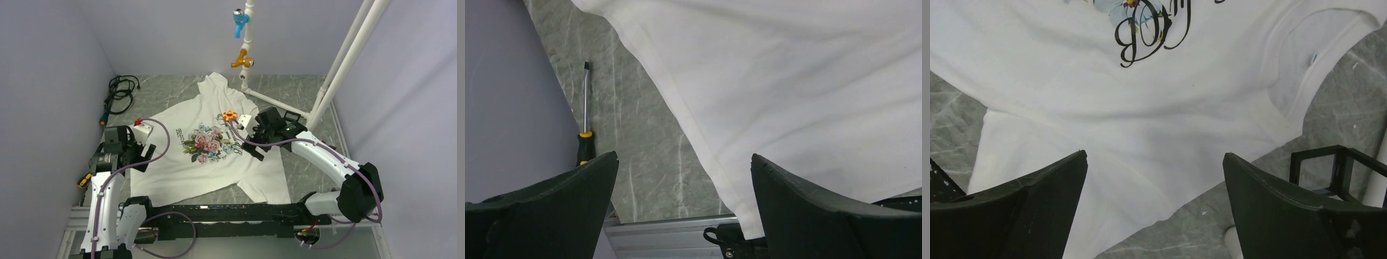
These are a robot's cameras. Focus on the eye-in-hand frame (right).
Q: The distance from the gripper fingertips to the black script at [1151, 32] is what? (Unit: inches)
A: Estimated at 5.1 inches.
